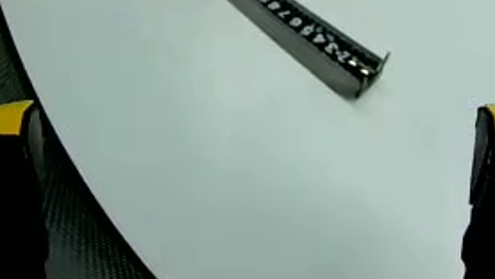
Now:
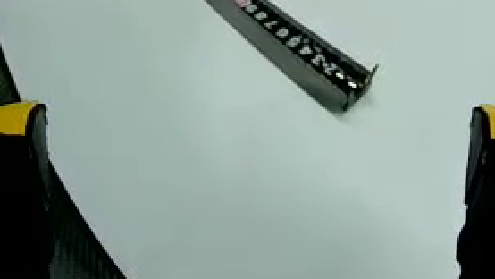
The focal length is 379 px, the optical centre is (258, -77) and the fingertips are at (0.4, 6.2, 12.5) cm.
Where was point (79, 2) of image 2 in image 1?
out of view
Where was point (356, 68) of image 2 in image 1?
[368, 56]
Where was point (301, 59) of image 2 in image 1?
[315, 48]
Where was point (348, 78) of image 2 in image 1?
[361, 65]
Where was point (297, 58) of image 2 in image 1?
[311, 46]
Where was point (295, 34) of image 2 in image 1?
[308, 24]
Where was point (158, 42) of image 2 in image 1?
[171, 31]
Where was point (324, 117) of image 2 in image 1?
[336, 104]
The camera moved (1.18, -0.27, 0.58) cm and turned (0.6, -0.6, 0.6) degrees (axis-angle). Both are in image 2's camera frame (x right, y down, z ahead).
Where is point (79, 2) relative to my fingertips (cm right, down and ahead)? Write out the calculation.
Match in image 1: out of view, so can't triangulate
Estimated depth ≈ 25.8 cm
Right of the camera ≈ -13.4 cm
Down from the camera ≈ 5.9 cm
Offset = (right, down, depth) - fingertips = (-13.4, 5.9, 25.8) - (0.4, 6.2, 12.5) = (-13.8, -0.3, 13.3) cm
Between the fingers? no
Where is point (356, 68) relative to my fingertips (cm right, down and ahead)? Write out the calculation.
Match in image 1: (368, 56)
Lens distortion: too large to triangulate
Estimated depth ≈ 19.5 cm
Right of the camera ≈ 5.5 cm
Down from the camera ≈ 8.1 cm
Offset = (right, down, depth) - fingertips = (5.5, 8.1, 19.5) - (0.4, 6.2, 12.5) = (5.1, 1.9, 7.0) cm
Between the fingers? no
